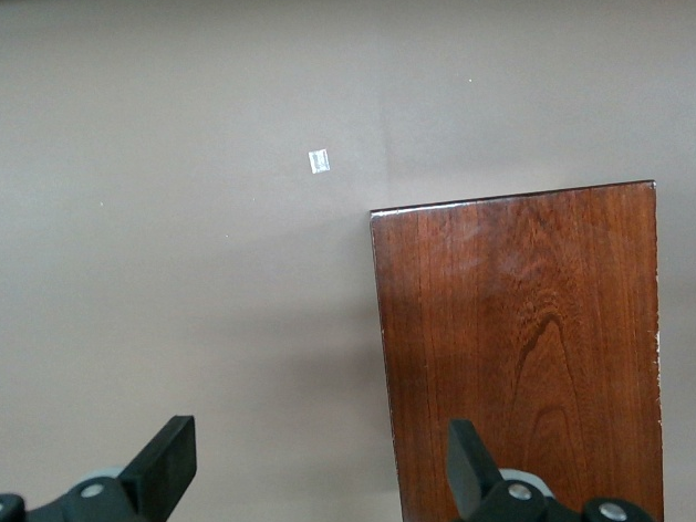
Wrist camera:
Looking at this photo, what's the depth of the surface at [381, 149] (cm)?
58.1 centimetres.
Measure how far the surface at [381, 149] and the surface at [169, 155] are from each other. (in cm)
28.9 centimetres.
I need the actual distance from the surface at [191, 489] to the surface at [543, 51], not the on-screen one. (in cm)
79.9 centimetres.
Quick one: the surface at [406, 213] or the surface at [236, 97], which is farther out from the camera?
The surface at [236, 97].
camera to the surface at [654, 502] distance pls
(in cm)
41.0 centimetres.
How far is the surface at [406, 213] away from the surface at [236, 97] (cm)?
33.2 centimetres.
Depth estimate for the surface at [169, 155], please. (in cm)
58.8 centimetres.
